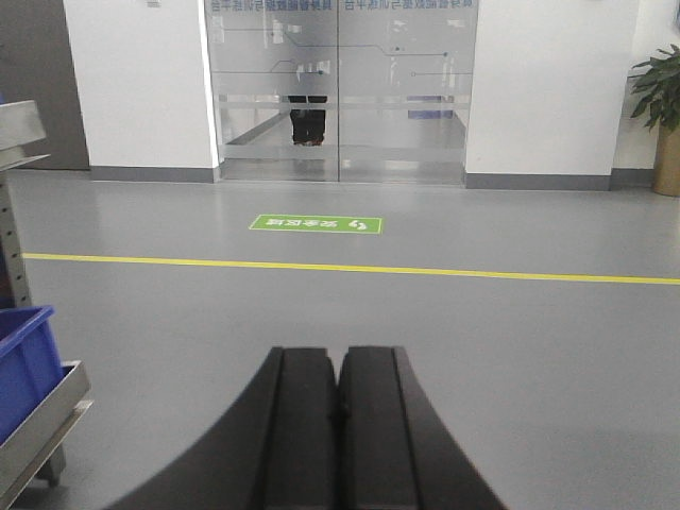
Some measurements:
From the camera, how far is the point at [395, 425]? Measure in metres. Answer in JSON. -> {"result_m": 0.10}
From where this photo was taken, how far away is the point at [191, 282]? Measure in metres. Answer in JSON. -> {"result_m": 2.24}
Distance of the blue bin from the lens? Measure in metres. Answer in JSON. -> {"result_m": 0.96}
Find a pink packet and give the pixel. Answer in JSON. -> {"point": null}
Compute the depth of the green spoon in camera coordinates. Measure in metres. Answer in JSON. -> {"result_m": null}
